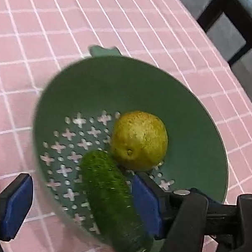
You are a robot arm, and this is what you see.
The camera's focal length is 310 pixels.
**Question:** How wide is the yellow-green pear seen at (140, 140), so I know how far to open the claw? A rough figure will do.
**Answer:** 6 cm

**Question:** Need to know the nearer one: the dark green cucumber seen at (114, 198) or the green colander seen at (188, 94).
**Answer:** the dark green cucumber

**Question:** What's the depth to the yellow-green pear seen at (140, 140)? A rough figure will do.
**Answer:** 29 cm

